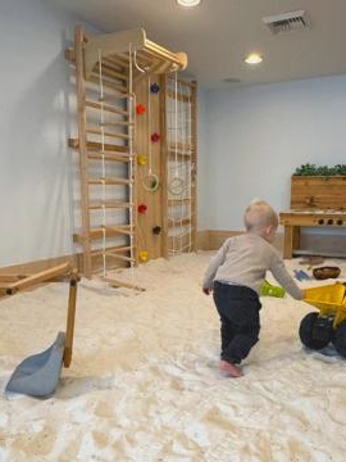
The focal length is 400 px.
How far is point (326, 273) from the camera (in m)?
3.838
